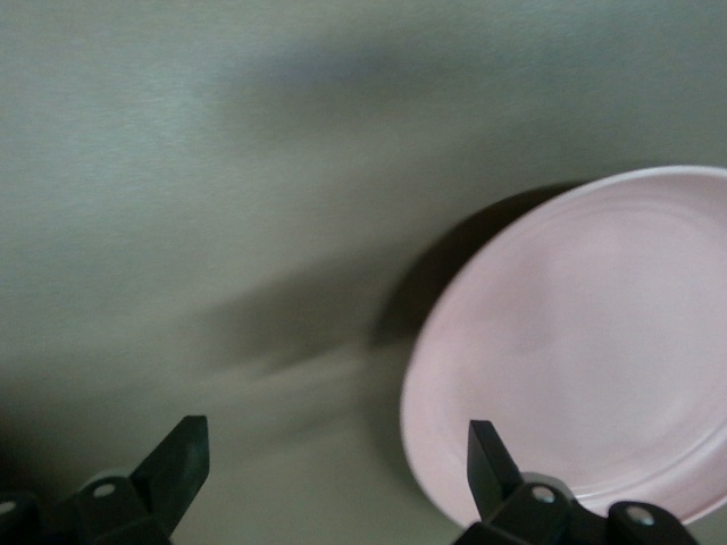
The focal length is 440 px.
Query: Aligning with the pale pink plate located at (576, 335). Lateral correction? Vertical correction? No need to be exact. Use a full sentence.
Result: Getting the TCP in line with the pale pink plate takes 11 centimeters right and 3 centimeters up.
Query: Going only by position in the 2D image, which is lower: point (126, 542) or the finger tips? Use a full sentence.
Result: In the 2D image, point (126, 542) appears lower than the finger tips.
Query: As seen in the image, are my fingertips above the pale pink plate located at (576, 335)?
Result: No.
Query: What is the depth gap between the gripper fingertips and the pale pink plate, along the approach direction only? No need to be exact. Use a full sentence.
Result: The forward distance from the fingertips along the tool axis to the pale pink plate is 4 centimeters.
